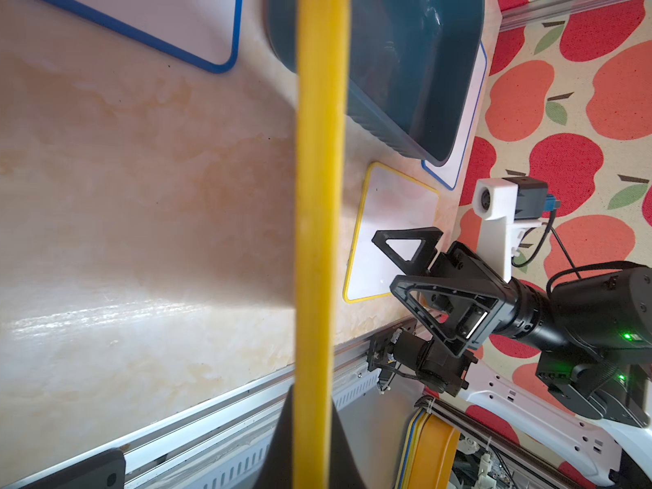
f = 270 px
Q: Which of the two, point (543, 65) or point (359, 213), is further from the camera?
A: Point (543, 65)
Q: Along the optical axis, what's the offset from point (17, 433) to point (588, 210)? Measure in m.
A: 0.477 m
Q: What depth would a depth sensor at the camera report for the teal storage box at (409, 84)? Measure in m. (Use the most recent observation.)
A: 0.425 m
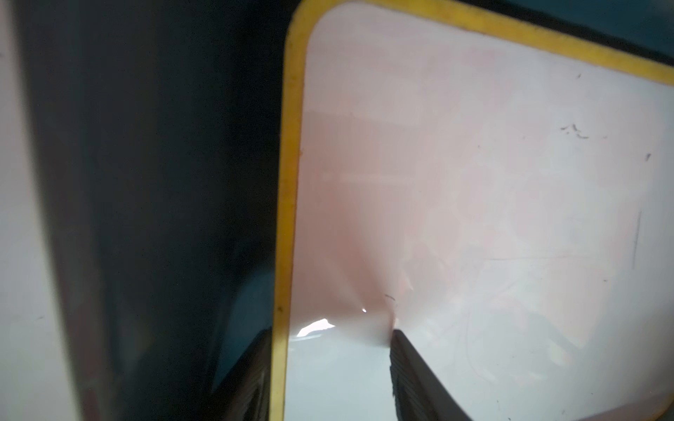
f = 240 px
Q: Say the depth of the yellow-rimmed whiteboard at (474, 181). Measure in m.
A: 0.085 m
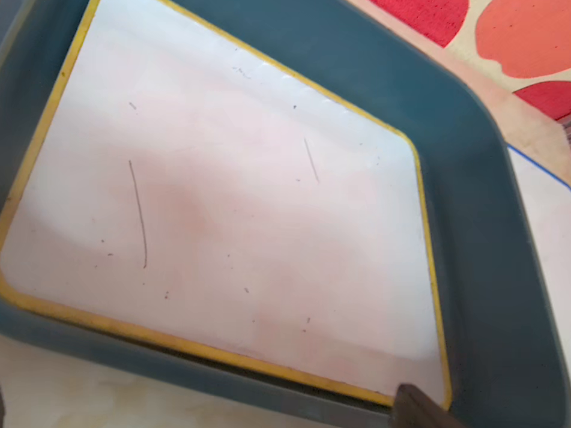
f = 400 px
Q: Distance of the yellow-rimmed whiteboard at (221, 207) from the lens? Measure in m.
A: 0.238 m
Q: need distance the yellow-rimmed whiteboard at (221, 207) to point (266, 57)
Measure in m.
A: 0.132 m
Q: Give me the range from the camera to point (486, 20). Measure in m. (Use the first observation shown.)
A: 0.628 m
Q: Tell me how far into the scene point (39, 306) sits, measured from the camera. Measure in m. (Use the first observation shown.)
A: 0.167 m
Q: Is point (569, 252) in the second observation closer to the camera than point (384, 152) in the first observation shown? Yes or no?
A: Yes
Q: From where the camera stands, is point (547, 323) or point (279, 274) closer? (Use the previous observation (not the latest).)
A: Point (279, 274)
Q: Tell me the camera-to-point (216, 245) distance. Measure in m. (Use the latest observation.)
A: 0.228 m
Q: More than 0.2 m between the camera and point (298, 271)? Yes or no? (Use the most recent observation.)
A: Yes
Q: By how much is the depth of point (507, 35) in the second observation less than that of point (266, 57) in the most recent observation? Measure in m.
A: 0.236 m
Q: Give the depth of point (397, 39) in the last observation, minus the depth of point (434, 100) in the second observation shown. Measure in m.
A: 0.242 m
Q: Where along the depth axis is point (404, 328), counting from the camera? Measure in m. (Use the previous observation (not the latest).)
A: 0.115 m
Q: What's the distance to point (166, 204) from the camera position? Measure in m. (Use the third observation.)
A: 0.215 m
